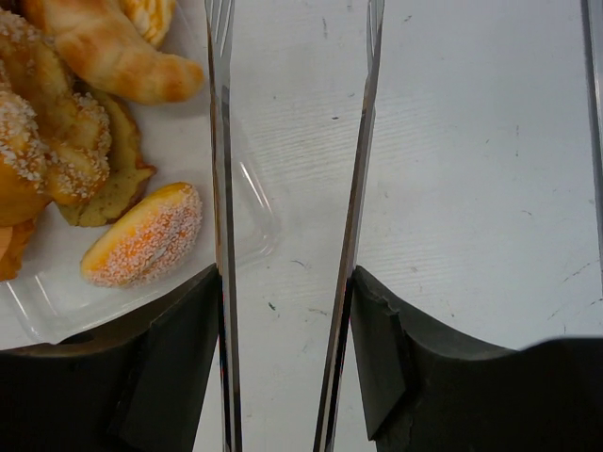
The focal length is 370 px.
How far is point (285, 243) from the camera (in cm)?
31.2
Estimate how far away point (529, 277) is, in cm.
29.9
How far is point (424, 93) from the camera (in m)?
0.29
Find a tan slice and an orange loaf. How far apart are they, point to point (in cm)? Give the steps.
Tan slice: pixel (130, 174), depth ≈ 28.8 cm
Orange loaf: pixel (145, 245), depth ≈ 25.7 cm
Offset across the image ≈ 6.0 cm
Depth offset = 28.8 - 25.7 = 3.1 cm
Total distance = √(offset across the image² + depth offset²) = √(6.0² + 3.1²) = 6.8 cm
